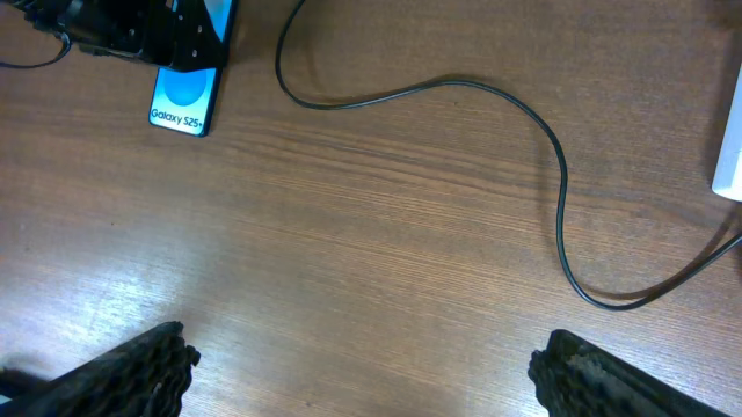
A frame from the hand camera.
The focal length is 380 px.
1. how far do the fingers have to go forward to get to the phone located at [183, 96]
13.2 in
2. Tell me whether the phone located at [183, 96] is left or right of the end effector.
Left
